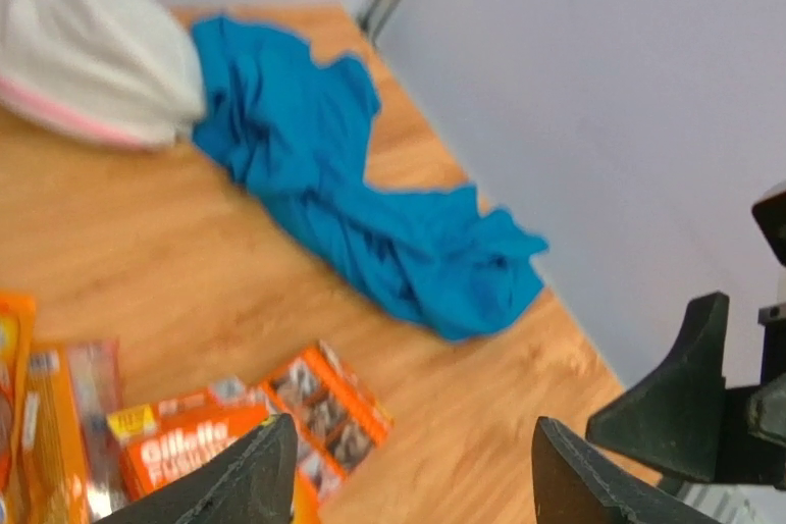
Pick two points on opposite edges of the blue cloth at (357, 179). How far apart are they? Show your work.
Real size ≈ 41.8 cm
Endpoints: (196, 24), (508, 324)
Size in the image = √((508 - 196)² + (324 - 24)²) = 433 px
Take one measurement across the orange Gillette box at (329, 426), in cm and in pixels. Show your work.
Real size ≈ 9.8 cm
Endpoints: (284, 365), (358, 465)
Size in the image = √((358 - 284)² + (465 - 365)²) = 124 px
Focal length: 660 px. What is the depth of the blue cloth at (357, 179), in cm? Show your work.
Depth = focal length · real size / size in the image = 660 · 41.8 / 433 = 63.7 cm
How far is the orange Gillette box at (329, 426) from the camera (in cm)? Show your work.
Depth = focal length · real size / size in the image = 660 · 9.8 / 124 = 52.2 cm
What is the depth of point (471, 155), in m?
0.873
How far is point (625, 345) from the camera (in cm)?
84.3
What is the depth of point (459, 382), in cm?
65.6
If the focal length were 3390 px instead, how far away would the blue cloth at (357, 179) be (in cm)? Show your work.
Depth = focal length · real size / size in the image = 3390 · 41.8 / 433 = 327.3 cm
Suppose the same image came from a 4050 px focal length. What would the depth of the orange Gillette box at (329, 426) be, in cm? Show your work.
Depth = focal length · real size / size in the image = 4050 · 9.8 / 124 = 320.1 cm
